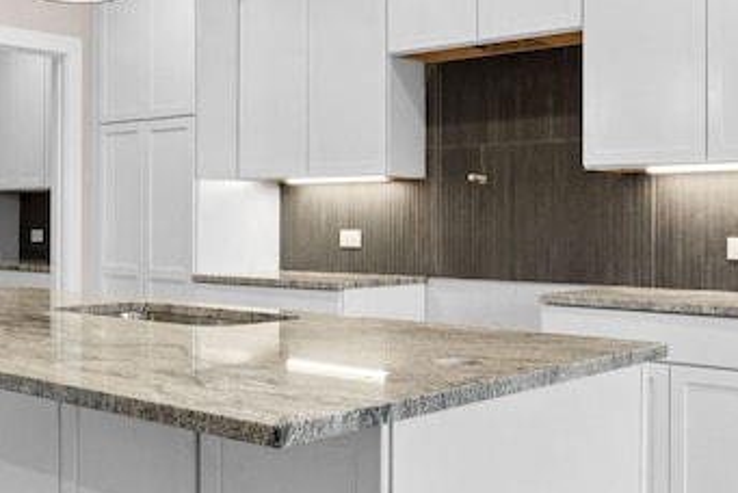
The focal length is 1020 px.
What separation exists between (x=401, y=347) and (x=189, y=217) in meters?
2.91

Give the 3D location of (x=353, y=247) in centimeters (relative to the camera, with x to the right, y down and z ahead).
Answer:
(-8, 1, 506)

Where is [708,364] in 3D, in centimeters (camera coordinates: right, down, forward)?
(107, 38, 340)

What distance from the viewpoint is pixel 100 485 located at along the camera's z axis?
198cm

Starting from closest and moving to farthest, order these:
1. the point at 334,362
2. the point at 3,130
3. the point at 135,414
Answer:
the point at 135,414 < the point at 334,362 < the point at 3,130

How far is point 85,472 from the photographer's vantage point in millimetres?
2011

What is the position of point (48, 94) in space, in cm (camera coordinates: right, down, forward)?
(-194, -93, 602)

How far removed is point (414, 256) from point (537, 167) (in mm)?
760

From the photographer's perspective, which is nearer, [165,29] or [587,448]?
[587,448]

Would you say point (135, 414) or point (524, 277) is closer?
point (135, 414)

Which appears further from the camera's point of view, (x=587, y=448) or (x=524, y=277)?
(x=524, y=277)

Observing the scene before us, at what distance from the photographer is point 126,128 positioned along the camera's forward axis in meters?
5.25

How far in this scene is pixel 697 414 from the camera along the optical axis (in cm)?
341

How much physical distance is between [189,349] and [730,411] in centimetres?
199

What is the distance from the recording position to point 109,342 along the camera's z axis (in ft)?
7.09

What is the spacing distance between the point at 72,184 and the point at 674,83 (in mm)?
3133

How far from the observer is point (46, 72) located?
6.13 meters

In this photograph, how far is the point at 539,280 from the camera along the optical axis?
4.40 m

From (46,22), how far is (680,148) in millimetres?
3248

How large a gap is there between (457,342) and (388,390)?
678 millimetres

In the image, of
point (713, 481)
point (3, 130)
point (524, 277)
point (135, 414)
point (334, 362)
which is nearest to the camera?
point (135, 414)

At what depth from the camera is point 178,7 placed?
16.3ft

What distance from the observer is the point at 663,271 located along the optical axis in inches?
160
